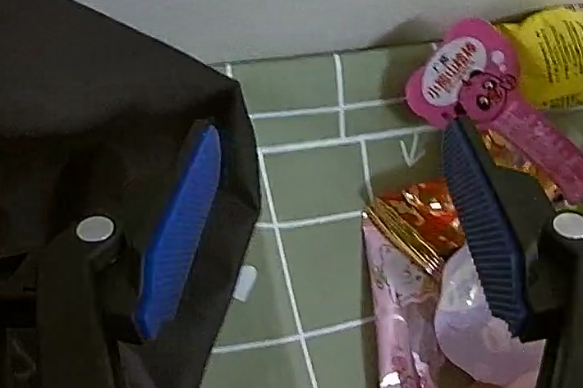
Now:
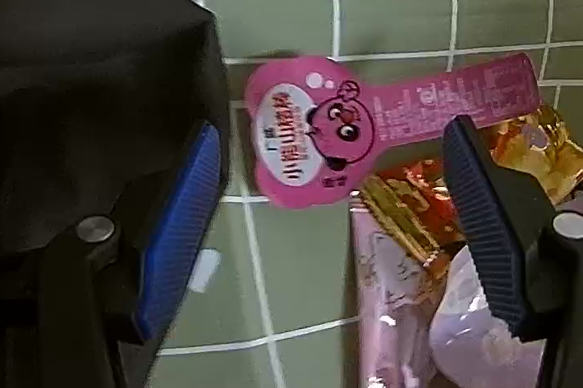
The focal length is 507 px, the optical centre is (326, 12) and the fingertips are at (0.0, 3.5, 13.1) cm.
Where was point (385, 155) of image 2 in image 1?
[387, 180]
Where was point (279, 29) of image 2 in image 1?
[294, 88]
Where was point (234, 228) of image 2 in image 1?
[268, 248]
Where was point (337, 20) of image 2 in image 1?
[340, 75]
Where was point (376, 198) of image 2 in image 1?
[381, 217]
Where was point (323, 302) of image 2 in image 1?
[343, 305]
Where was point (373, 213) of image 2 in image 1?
[380, 230]
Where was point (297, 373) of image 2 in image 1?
[325, 364]
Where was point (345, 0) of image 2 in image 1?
[346, 59]
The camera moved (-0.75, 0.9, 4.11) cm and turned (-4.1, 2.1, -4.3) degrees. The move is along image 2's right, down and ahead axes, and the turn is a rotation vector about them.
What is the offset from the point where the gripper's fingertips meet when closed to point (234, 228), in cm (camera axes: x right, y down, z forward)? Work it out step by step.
Match in image 1: (268, 248)
Lens distortion: too large to triangulate
Depth ≈ 15.5 cm
Right of the camera ≈ -3.1 cm
Down from the camera ≈ 7.2 cm
Offset = (right, down, depth) - fingertips = (-3.1, 7.2, 15.5) - (0.0, 3.5, 13.1) = (-3.1, 3.7, 2.4) cm
If I closed now, would that point be between the fingertips? no
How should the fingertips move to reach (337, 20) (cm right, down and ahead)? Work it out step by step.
Match in image 1: (340, 75)
Lens distortion: small
Without the rotation = (340, 75) rotated by (4.1, -2.1, 4.3) degrees = (318, 39)
Shift in x = 318 - 337 = -19 px
Pixels from centre = 318 - 326 = -8 px
Depth = (focal length · move right - pixels from centre · move ahead) / shift = (507 · (-0.75) - (-8) · 4.11) / (-19) = (-380.25 - (-32.88)) / (-19) = -347.37 / (-19) = 18.3 cm
Right of the camera = (x - centre x) · depth / focal length = (337 - 326) · 18.3 / 507 = 0.4 cm
Down from the camera = (y - centre y) · depth / focal length = (20 - 12) · 18.3 / 507 = 0.3 cm
Offset = (right, down, depth) - fingertips = (0.4, 0.3, 18.3) - (0.0, 3.5, 13.1) = (0.4, -3.2, 5.2) cm
If I closed now, would that point be between the fingertips? no
